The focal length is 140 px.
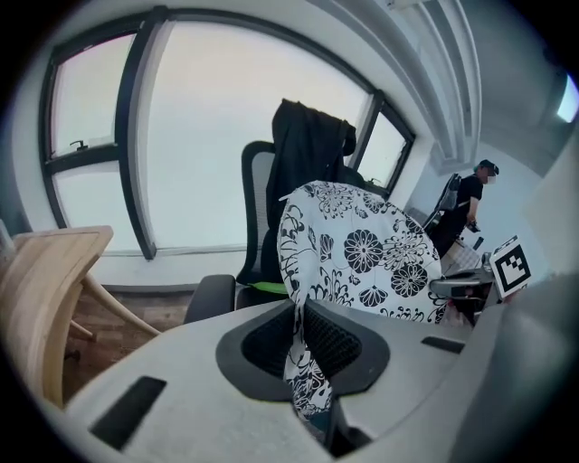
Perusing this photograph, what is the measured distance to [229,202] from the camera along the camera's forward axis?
895 millimetres

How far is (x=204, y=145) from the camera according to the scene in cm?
64.5

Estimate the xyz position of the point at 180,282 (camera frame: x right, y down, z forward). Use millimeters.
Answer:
(-1010, 471, 1001)

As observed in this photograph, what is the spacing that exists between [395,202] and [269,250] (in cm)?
177.6

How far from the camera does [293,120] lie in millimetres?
388

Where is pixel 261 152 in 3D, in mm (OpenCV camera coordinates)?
(-92, -240, 377)

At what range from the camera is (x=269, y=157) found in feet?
1.244

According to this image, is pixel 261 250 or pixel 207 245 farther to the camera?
pixel 207 245

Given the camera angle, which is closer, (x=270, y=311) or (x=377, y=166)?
(x=270, y=311)

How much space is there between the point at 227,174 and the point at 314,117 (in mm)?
624

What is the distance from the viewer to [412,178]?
1.271m

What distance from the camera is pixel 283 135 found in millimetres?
390

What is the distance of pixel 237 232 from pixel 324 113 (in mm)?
962

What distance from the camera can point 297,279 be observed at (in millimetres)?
106

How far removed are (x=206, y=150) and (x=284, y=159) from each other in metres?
0.615

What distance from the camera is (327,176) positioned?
46.7 cm

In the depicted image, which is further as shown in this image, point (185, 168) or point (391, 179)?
point (391, 179)
